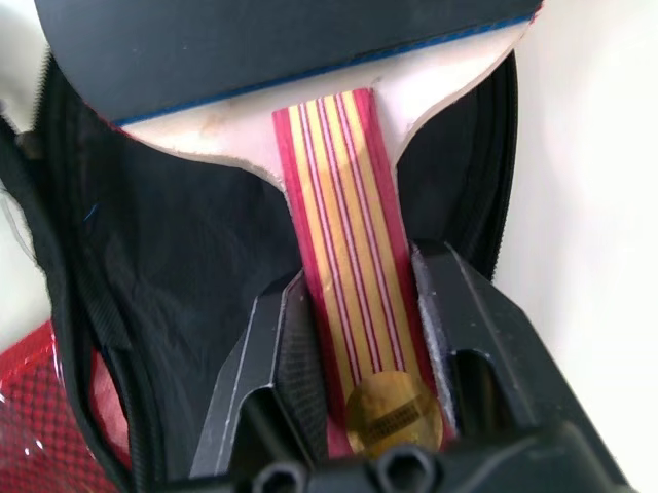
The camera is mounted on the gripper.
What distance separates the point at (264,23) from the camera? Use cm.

8.9

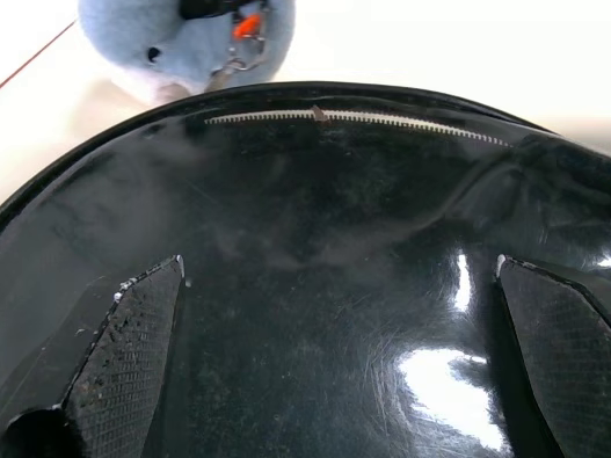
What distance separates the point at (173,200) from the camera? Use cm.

12.4

